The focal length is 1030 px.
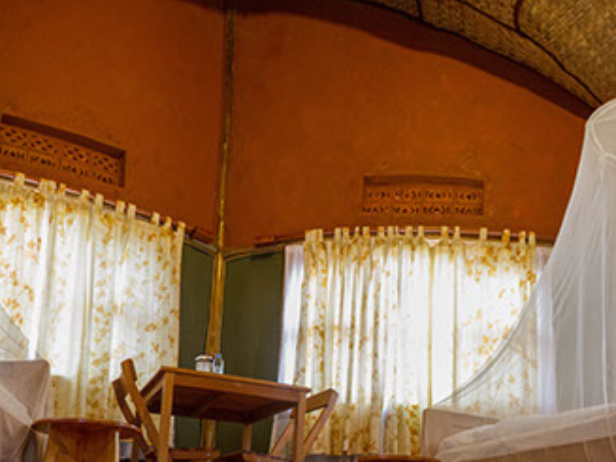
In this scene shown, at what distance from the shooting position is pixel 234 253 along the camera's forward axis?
7732 mm

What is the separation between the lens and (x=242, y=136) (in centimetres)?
804

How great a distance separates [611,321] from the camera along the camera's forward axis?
4.06 metres

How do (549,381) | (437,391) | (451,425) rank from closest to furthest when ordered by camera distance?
(549,381), (451,425), (437,391)

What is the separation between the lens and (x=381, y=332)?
708 centimetres

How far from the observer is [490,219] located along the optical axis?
742 centimetres

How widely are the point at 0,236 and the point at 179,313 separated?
1.40m

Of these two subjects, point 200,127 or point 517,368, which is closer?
point 517,368

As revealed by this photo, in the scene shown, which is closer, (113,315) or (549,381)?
(549,381)

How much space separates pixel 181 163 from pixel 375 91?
5.19 feet

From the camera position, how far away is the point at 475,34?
784 cm

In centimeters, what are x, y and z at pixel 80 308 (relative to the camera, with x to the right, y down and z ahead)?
(-147, 50, 677)

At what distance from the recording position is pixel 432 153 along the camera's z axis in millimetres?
7662

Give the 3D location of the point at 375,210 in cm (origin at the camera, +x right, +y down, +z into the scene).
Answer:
(51, -15, 764)

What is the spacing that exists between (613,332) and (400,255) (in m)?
3.29

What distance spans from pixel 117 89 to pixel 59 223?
4.20ft

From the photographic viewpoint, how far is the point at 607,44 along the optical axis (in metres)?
6.99

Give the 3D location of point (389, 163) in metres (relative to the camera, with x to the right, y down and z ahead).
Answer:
(0.61, -0.51, 7.71)

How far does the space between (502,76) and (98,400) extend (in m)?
3.82

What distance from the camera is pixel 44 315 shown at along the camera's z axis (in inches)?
260

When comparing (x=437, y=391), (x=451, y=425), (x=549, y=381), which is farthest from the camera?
(x=437, y=391)

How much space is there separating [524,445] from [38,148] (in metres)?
4.22

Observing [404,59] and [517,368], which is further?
[404,59]
